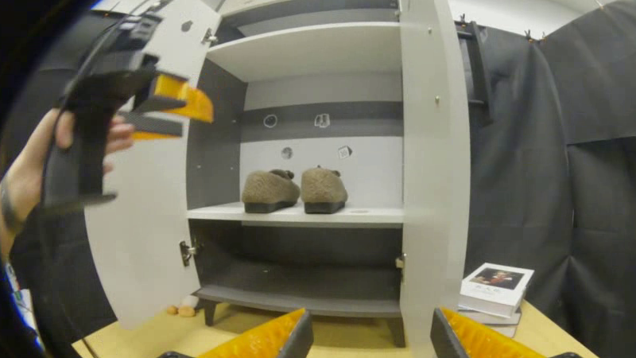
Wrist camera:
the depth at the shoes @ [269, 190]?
18.1 in
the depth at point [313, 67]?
25.4 in
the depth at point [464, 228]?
6.3 in
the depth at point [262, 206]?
17.9 in
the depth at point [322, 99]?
27.5 in
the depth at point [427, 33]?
8.7 in
